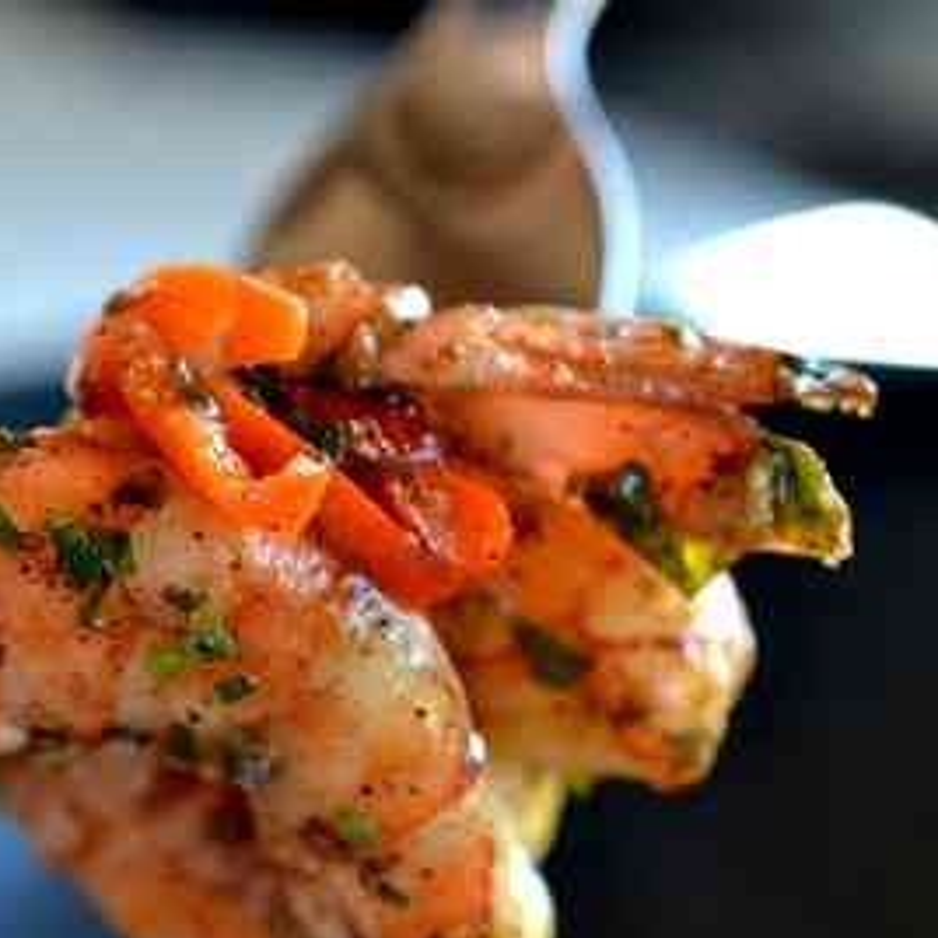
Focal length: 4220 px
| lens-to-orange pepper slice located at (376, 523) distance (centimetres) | 22 |
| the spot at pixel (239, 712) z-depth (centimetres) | 22 |
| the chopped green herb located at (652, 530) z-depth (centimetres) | 23 |
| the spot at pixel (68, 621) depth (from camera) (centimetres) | 22 |
